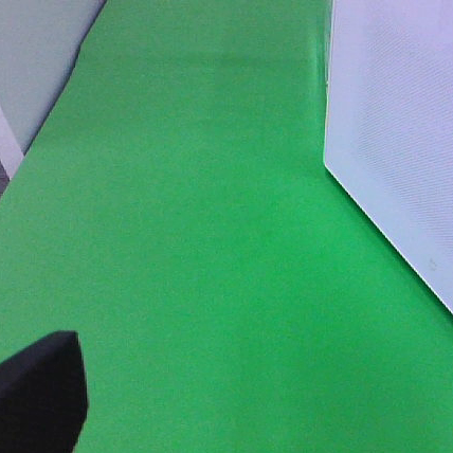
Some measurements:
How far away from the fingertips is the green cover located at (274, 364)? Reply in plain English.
The distance from the fingertips to the green cover located at (274, 364) is 28 cm.
